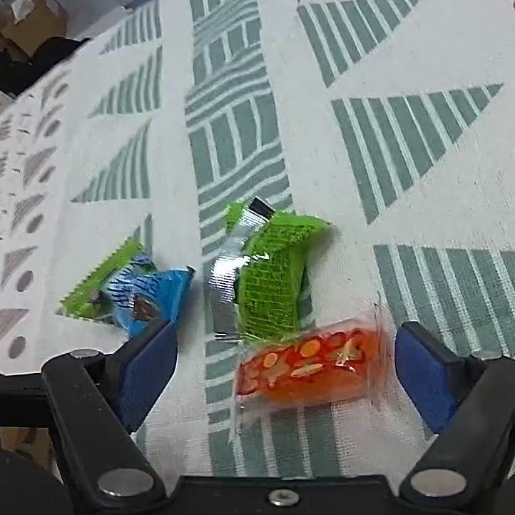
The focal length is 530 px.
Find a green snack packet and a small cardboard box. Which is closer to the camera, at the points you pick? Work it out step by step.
Green snack packet: at (269, 279), depth ≈ 18.6 cm
Small cardboard box: at (48, 18), depth ≈ 174.6 cm
Comparison: 18.6 < 174.6
Answer: green snack packet
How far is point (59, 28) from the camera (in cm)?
179.9
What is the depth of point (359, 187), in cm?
21.0
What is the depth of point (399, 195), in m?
0.20
